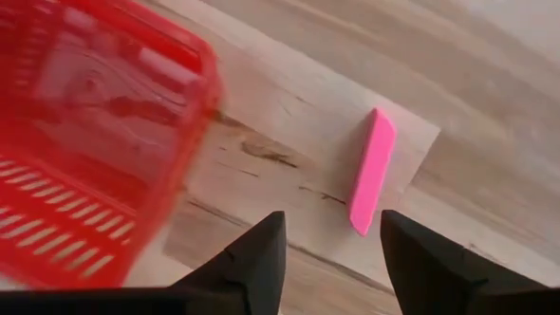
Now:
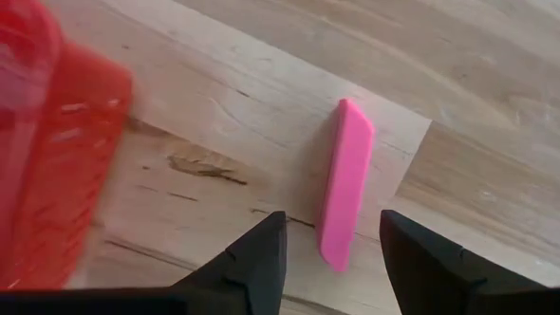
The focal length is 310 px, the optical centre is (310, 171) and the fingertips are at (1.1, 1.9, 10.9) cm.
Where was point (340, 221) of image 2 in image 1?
[365, 201]
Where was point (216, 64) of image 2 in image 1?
[281, 76]
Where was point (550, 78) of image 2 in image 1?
[539, 102]
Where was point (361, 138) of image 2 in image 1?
[386, 138]
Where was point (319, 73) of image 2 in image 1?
[357, 87]
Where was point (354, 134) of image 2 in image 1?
[381, 134]
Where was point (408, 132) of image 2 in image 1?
[422, 136]
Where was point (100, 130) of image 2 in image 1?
[201, 123]
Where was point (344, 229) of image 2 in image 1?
[367, 207]
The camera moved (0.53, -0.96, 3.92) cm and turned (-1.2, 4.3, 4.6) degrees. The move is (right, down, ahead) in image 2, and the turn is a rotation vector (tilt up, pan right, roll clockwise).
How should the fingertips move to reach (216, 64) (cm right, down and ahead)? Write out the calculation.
In image 1: (281, 76)
Lens distortion: small
With the camera's turn undone = (281, 76) rotated by (1.2, -4.3, -4.6) degrees = (249, 71)
Shift in x = 249 - 216 = 33 px
Pixels from centre = 249 - 310 = -61 px
Depth = (focal length · move right - pixels from centre · move ahead) / shift = (310 · 0.53 - (-61) · 3.92) / 33 = (164.3 - (-239.12)) / 33 = 403.42 / 33 = 12.2 cm
Right of the camera = (x - centre x) · depth / focal length = (216 - 310) · 12.2 / 310 = -3.7 cm
Down from the camera = (y - centre y) · depth / focal length = (64 - 171) · 12.2 / 310 = -4.2 cm
From the fingertips = (right, down, depth) - fingertips = (-3.7, -4.2, 12.2) - (1.1, 1.9, 10.9) = (-4.8, -6.1, 1.3) cm
Between the fingers? no
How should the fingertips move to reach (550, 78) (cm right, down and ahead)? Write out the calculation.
In image 1: (539, 102)
Lens distortion: small
With the camera's turn undone = (539, 102) rotated by (1.2, -4.3, -4.6) degrees = (500, 82)
Shift in x = 500 - 550 = -50 px
Pixels from centre = 500 - 310 = 190 px
Depth = (focal length · move right - pixels from centre · move ahead) / shift = (310 · 0.53 - 190 · 3.92) / (-50) = (164.3 - 744.8) / (-50) = -580.5 / (-50) = 11.6 cm
Right of the camera = (x - centre x) · depth / focal length = (550 - 310) · 11.6 / 310 = 9.0 cm
Down from the camera = (y - centre y) · depth / focal length = (78 - 171) · 11.6 / 310 = -3.5 cm
From the fingertips = (right, down, depth) - fingertips = (9.0, -3.5, 11.6) - (1.1, 1.9, 10.9) = (7.9, -5.4, 0.7) cm
Between the fingers? no
